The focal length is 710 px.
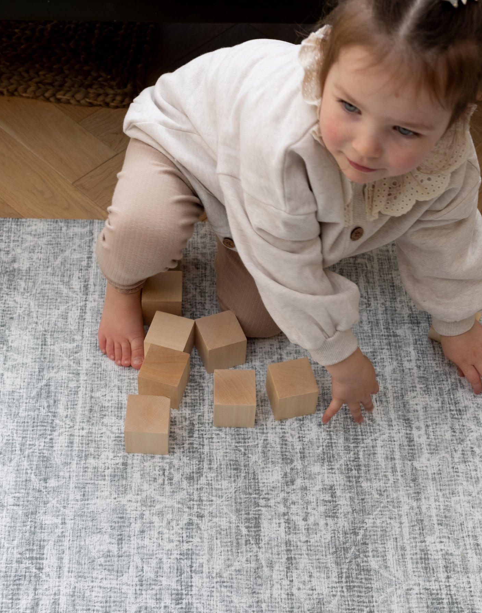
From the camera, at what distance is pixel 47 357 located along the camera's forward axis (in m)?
1.07

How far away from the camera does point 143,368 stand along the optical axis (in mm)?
1010

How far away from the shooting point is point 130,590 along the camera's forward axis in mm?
895

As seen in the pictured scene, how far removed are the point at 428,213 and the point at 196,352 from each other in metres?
0.41

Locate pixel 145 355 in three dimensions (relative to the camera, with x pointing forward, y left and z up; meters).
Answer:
(1.03, 0.14, -0.07)

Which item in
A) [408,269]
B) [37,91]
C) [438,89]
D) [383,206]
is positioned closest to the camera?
[438,89]

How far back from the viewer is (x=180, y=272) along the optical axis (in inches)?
44.2

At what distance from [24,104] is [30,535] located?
34.0 inches

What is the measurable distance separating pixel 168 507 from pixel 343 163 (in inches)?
20.3

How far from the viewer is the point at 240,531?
3.09 feet

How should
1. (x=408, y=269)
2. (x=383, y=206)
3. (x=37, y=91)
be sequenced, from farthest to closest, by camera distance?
(x=37, y=91), (x=408, y=269), (x=383, y=206)

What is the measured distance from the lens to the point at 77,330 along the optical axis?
110 cm

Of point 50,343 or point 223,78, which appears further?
point 50,343

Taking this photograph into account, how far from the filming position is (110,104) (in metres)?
1.41

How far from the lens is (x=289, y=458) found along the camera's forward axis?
100 centimetres

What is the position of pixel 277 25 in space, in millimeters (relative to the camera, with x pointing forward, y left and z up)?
(1515, -78, 601)

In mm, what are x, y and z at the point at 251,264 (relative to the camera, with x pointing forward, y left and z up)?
(882, -13, 53)

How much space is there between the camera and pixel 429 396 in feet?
3.51

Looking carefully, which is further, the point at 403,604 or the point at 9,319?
the point at 9,319

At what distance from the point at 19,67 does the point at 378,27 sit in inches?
40.3

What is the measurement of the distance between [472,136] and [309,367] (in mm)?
678

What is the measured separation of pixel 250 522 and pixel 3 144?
0.85 meters
